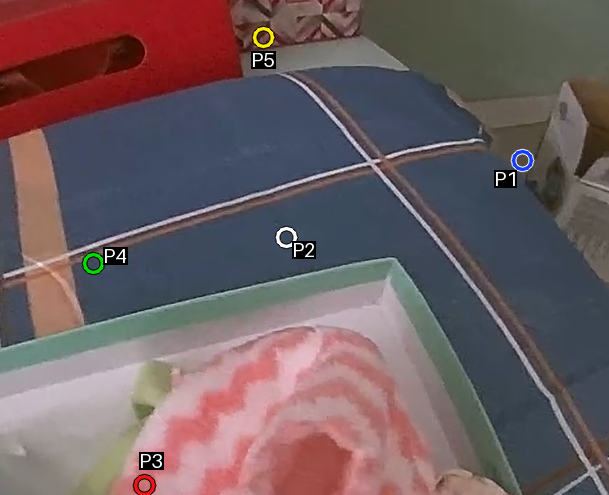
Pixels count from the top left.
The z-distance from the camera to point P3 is 152 mm.
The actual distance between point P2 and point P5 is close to 392 mm.
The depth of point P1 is 1180 mm.
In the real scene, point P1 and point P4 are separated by 1082 mm, point to point.
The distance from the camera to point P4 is 292 mm.
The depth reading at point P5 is 629 mm.
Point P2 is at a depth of 315 mm.
